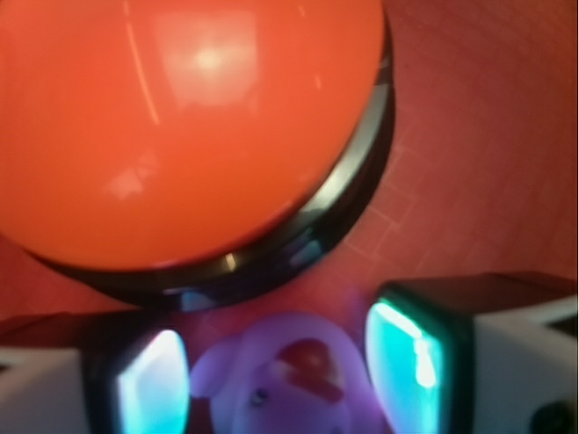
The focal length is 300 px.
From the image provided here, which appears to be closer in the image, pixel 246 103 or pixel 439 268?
pixel 246 103

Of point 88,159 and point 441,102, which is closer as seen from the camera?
point 88,159

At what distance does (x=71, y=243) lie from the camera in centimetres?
3.8

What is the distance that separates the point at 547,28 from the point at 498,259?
65mm

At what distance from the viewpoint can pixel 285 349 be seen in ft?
0.21

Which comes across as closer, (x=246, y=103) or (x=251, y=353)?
(x=246, y=103)

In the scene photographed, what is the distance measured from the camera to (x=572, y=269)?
0.203 feet

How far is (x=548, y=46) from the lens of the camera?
67mm

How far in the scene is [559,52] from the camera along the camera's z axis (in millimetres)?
67

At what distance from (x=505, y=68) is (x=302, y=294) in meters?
0.07

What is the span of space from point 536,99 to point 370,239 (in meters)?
0.06

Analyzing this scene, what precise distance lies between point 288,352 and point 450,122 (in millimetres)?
64

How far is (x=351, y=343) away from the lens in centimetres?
6.4

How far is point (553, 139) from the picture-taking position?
6.5 centimetres

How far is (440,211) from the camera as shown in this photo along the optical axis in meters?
0.07

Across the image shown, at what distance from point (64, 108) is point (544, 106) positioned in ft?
0.33

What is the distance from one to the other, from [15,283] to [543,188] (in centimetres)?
13.1

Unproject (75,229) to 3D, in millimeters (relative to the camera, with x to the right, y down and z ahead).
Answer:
(-26, 1, 38)

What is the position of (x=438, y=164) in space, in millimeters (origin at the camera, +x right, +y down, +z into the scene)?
(37, -13, 66)

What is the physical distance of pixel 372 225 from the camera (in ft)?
0.22

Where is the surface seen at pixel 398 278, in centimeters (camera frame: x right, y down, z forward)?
(2.7, 1.2, 6.4)
